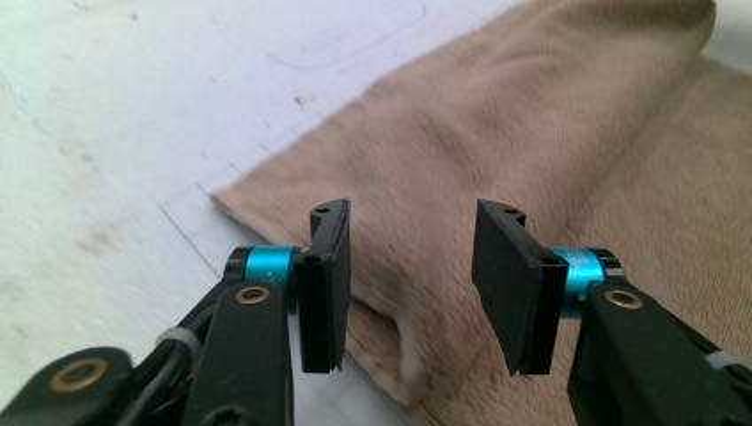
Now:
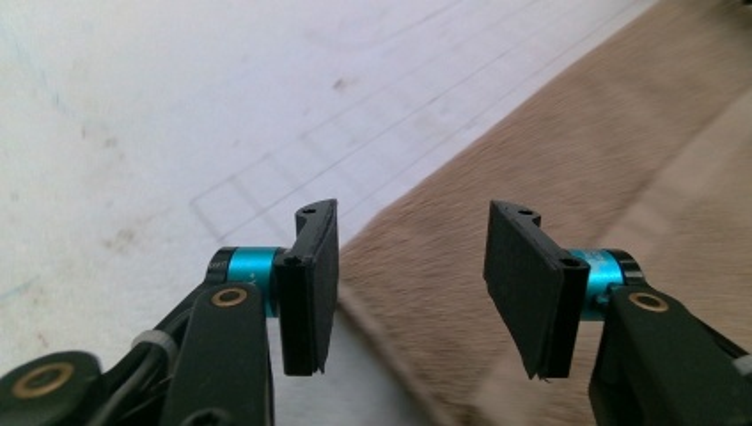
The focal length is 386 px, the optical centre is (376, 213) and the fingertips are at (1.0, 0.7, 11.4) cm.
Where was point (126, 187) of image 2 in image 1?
[101, 196]
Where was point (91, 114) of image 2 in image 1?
[68, 134]
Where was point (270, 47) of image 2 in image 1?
[236, 69]
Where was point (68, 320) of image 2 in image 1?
[45, 314]
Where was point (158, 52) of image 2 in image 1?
[132, 77]
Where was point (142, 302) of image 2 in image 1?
[116, 296]
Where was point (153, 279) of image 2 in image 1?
[125, 275]
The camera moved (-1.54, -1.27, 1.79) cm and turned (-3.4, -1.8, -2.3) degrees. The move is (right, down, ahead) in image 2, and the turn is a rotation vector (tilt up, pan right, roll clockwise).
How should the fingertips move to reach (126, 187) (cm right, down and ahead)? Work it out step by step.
Match in image 1: (101, 196)
Lens distortion: small
With the camera's turn undone = (101, 196) rotated by (3.4, 1.8, 2.3) degrees = (119, 163)
Disparity in y = 163 - 187 = -24 px
Pixels from centre = 163 - 213 = -50 px
Depth = (focal length × move down - pixels from centre × move ahead) / disparity = (386 × (-1.27) - (-50) × 1.79) / (-24) = (-490.22 - (-89.5)) / (-24) = -400.72 / (-24) = 16.7 cm
Right of the camera = (x - centre x) × depth / focal length = (126 - 376) × 16.7 / 386 = -10.8 cm
Down from the camera = (y - centre y) × depth / focal length = (187 - 213) × 16.7 / 386 = -1.1 cm
Offset = (right, down, depth) - fingertips = (-10.8, -1.1, 16.7) - (1.0, 0.7, 11.4) = (-11.8, -1.8, 5.3) cm
Between the fingers? no
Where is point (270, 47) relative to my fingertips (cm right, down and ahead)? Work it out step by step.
Match in image 1: (236, 69)
Lens distortion: small
With the camera's turn undone = (236, 69) rotated by (3.4, 1.8, 2.3) degrees = (253, 39)
Disparity in x = 253 - 270 = -17 px
Pixels from centre = 253 - 376 = -123 px
Depth = (focal length × move right - pixels from centre × move ahead) / disparity = (386 × (-1.54) - (-123) × 1.79) / (-17) = (-594.44 - (-220.17)) / (-17) = -374.27 / (-17) = 22.0 cm
Right of the camera = (x - centre x) × depth / focal length = (270 - 376) × 22.0 / 386 = -6.0 cm
Down from the camera = (y - centre y) × depth / focal length = (47 - 213) × 22.0 / 386 = -9.5 cm
Offset = (right, down, depth) - fingertips = (-6.0, -9.5, 22.0) - (1.0, 0.7, 11.4) = (-7.0, -10.2, 10.6) cm
Between the fingers? no
